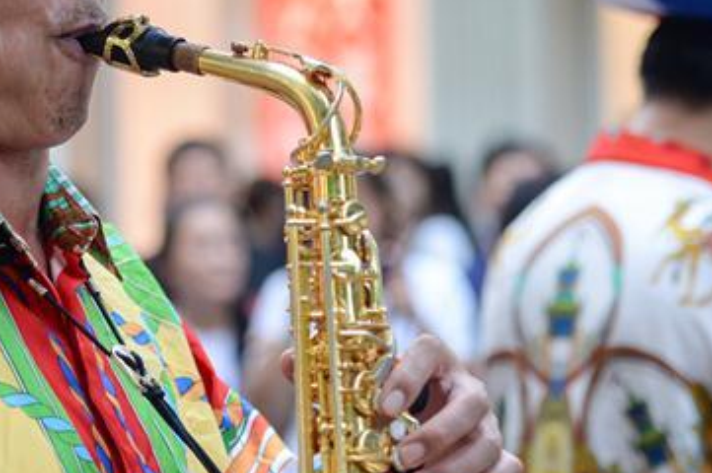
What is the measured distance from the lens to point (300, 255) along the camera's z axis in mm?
2355

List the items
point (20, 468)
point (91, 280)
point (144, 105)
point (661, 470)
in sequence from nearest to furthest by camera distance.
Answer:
1. point (20, 468)
2. point (91, 280)
3. point (661, 470)
4. point (144, 105)

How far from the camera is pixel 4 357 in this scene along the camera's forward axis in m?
2.12

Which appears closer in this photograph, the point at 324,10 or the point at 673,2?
the point at 673,2

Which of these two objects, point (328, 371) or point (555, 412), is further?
point (555, 412)

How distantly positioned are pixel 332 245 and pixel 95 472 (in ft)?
1.39

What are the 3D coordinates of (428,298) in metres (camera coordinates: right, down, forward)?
(0.26, 0.22, 7.07)

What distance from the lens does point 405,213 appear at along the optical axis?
8312 millimetres

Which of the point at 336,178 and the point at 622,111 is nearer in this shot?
the point at 336,178

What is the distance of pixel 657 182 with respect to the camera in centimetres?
367

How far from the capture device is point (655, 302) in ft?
11.5

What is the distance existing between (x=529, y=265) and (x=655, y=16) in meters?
0.63

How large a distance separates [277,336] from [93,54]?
3749mm

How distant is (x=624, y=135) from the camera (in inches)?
150

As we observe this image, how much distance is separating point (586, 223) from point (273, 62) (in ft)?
4.53

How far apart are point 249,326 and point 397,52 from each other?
806 cm

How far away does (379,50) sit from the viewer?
14.5 m

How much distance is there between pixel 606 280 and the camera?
358 cm

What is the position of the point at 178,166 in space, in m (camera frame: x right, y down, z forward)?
(-0.77, -0.30, 8.36)

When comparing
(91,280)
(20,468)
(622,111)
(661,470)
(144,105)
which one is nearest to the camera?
(20,468)

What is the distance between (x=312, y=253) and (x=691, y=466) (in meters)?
1.36

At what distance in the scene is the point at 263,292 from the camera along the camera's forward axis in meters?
6.70

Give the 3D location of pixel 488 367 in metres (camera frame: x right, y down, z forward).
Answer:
(0.26, 0.25, 3.83)
